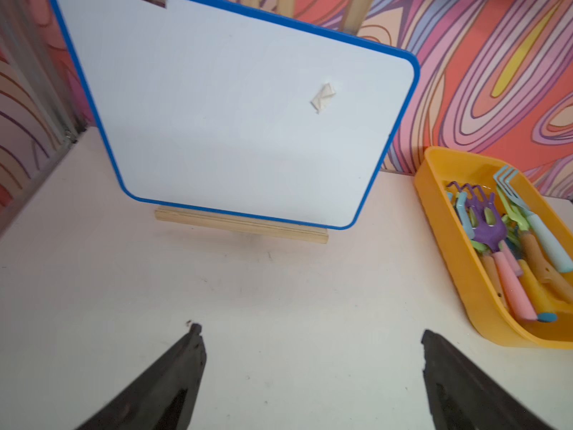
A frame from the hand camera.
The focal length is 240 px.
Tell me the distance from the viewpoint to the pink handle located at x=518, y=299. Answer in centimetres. Around 37.7 cm.
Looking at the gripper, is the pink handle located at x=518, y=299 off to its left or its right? Pretty sure it's right.
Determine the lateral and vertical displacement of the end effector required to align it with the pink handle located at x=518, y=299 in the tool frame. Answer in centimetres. It's 32.8 cm right and 19.7 cm down.
